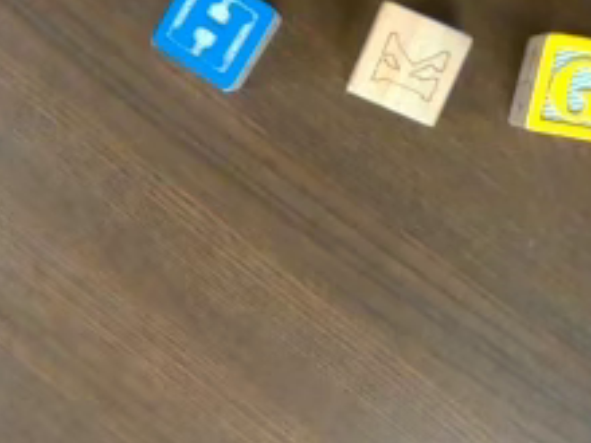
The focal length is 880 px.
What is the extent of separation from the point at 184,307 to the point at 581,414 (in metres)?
0.156

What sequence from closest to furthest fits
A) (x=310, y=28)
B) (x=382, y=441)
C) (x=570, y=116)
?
(x=570, y=116) < (x=310, y=28) < (x=382, y=441)

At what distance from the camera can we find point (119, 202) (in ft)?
1.066

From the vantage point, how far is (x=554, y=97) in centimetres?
28.1

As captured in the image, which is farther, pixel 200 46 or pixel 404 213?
pixel 404 213

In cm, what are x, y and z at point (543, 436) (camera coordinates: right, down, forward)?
(9.5, 8.2, 33.0)

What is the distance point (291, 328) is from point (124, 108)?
10.2 centimetres

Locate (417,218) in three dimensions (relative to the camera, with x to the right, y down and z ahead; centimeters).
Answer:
(4.4, -0.1, 32.0)

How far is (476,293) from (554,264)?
0.098 ft

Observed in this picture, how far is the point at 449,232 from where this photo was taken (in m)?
0.320

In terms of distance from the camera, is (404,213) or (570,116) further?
(404,213)

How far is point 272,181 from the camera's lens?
1.053 feet

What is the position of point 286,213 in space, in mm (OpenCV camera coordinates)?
(-4, -3, 322)

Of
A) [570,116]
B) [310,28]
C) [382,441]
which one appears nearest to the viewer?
[570,116]

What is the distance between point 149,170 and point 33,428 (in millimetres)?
115

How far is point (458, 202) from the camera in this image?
12.55 inches

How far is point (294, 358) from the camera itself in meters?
0.331

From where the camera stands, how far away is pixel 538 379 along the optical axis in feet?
1.073

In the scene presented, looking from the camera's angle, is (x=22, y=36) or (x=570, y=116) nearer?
(x=570, y=116)

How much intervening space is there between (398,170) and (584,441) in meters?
0.126

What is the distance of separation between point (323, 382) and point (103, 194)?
0.358ft

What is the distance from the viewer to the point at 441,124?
1.033ft

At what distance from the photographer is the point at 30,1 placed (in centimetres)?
31.6
